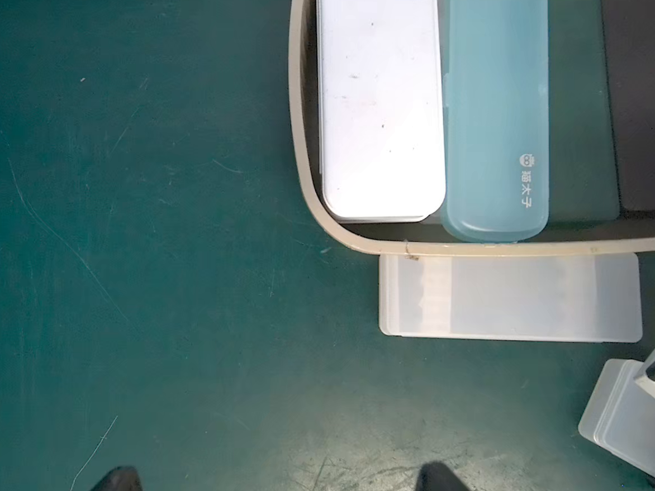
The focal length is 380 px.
Measured along the approach axis, the fingertips are short of the storage box located at [300, 98] by 228 mm.
For the fingers to line up with the storage box located at [300, 98], the hand should shift 13 mm to the right.
